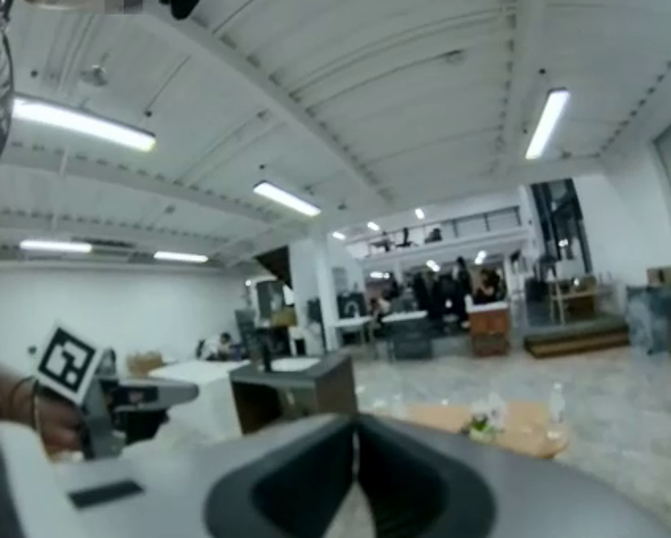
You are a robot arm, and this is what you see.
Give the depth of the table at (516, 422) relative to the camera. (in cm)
approximately 77.8 cm
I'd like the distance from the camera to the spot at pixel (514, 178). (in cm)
approximately 321.0 cm
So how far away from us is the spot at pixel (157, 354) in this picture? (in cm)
approximately 418.9 cm
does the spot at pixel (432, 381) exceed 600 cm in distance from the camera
no
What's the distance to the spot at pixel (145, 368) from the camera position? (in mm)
approximately 3881 mm
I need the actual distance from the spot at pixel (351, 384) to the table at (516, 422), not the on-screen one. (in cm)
approximately 103.6 cm
